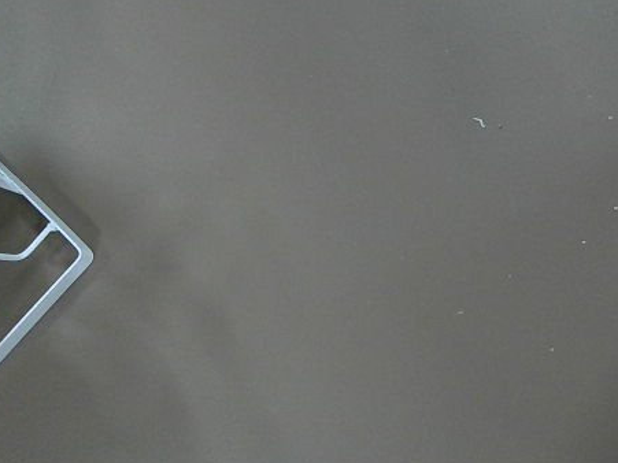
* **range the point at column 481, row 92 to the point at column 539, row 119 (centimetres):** 3.5
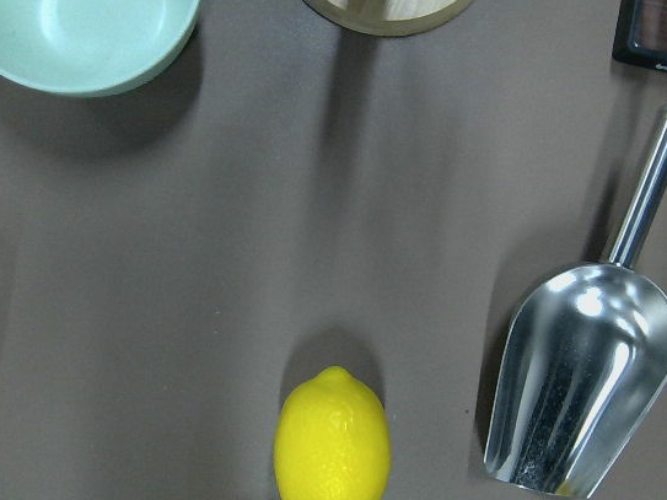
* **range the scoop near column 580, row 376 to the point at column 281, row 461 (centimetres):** 18.0
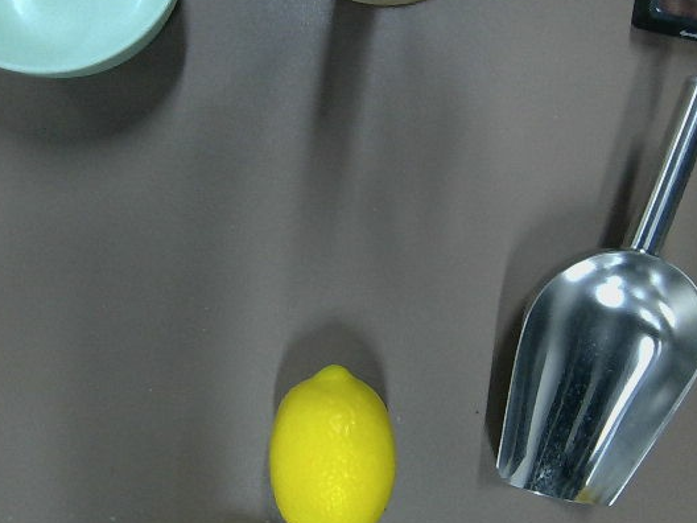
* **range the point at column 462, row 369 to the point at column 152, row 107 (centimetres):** 23.2
